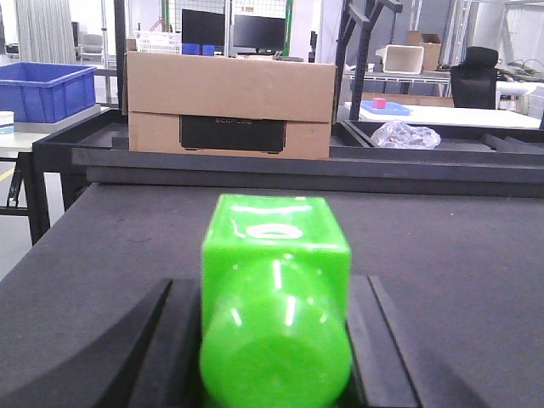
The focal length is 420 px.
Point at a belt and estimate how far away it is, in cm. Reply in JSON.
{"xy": [460, 255], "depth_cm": 73.6}
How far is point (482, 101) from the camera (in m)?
2.890
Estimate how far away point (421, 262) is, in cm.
70.8
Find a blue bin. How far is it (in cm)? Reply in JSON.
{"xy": [47, 88], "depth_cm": 141.1}
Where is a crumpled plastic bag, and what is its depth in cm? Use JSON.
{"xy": [408, 133], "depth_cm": 171.9}
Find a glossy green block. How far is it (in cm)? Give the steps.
Pixel: (274, 255)
Endpoints: (201, 300), (346, 300)
Size in the image = 346 - 201 = 145 px
Real size ≈ 3.1 cm
Depth = focal length * real size / size in the image = 420 * 3.1 / 145 = 9.0 cm
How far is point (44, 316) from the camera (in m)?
0.530
